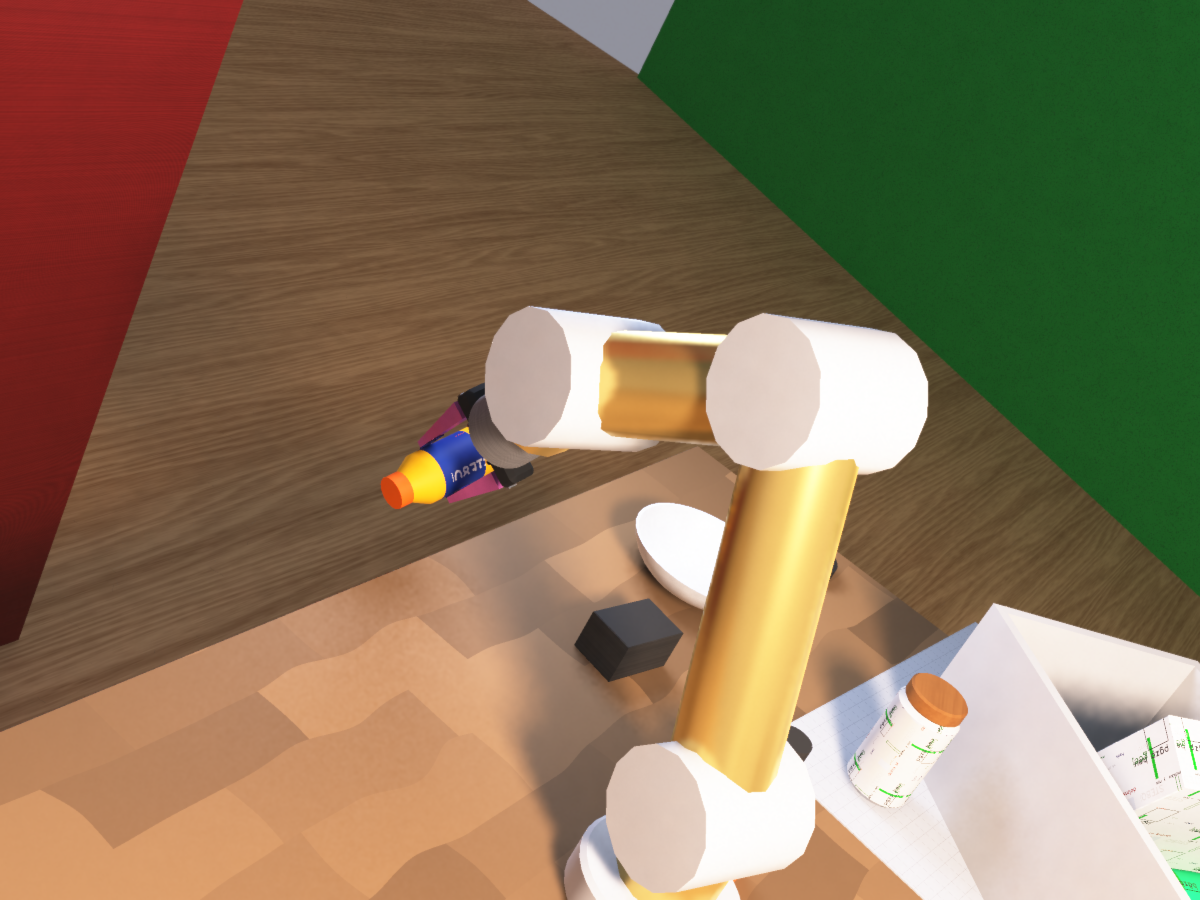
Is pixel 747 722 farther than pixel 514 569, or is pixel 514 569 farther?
pixel 514 569

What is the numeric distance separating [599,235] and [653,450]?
1251mm

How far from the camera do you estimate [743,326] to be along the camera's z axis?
998 mm

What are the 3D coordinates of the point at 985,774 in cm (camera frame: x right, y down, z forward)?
(34.6, 29.1, 136.6)

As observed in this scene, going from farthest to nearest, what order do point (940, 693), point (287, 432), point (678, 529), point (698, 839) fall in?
point (287, 432) → point (678, 529) → point (940, 693) → point (698, 839)

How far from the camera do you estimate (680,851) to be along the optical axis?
1.024 metres

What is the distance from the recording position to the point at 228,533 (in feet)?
8.501

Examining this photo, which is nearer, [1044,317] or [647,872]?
[647,872]

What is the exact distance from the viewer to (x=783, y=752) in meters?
1.087

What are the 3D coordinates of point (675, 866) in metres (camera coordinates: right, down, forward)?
(0.051, 0.281, 1.027)

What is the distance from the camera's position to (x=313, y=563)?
262.8 cm

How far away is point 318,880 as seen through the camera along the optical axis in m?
1.012

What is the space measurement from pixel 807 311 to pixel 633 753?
3.971 m

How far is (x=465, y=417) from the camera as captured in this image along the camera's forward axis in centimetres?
126.4

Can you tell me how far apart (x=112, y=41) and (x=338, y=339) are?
174.0cm

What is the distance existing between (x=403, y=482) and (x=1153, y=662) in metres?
0.756

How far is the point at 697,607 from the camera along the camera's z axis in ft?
4.917

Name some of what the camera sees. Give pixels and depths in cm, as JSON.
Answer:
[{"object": "jar", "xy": [907, 740], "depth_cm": 133.3}, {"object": "block", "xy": [628, 639], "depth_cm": 133.8}]
